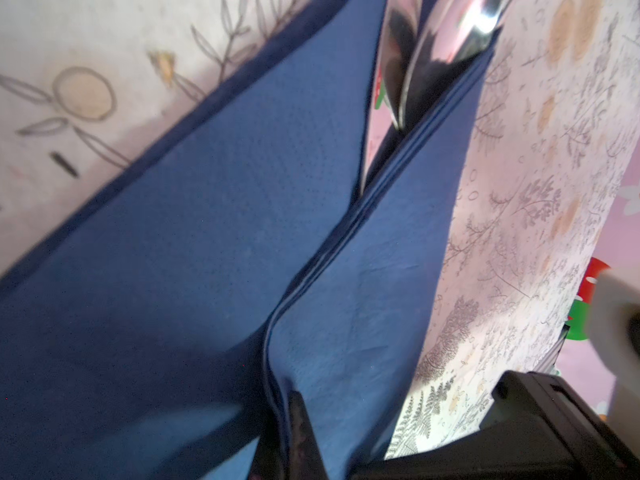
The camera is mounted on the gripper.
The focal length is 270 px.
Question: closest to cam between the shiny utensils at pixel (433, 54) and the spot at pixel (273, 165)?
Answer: spot at pixel (273, 165)

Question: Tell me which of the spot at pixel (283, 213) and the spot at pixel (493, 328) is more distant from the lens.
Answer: spot at pixel (493, 328)

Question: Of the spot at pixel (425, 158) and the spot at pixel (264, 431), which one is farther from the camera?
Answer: spot at pixel (425, 158)

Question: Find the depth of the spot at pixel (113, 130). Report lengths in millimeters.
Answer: 47

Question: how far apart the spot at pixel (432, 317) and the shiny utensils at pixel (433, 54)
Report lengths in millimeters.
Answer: 124

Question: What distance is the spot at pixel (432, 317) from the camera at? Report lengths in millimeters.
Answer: 163

